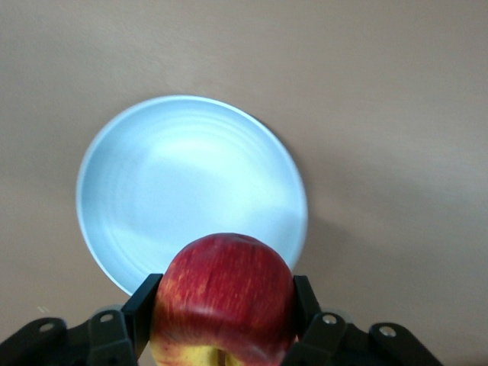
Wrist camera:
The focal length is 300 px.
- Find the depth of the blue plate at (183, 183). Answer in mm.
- approximately 270 millimetres
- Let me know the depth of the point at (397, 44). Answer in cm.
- approximately 23.6 centimetres
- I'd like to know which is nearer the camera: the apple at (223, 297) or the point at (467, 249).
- the apple at (223, 297)
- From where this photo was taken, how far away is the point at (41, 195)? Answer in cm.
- approximately 28.8 centimetres
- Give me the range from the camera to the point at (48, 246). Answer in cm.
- approximately 30.1 centimetres
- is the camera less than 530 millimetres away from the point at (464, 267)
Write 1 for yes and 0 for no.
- 1
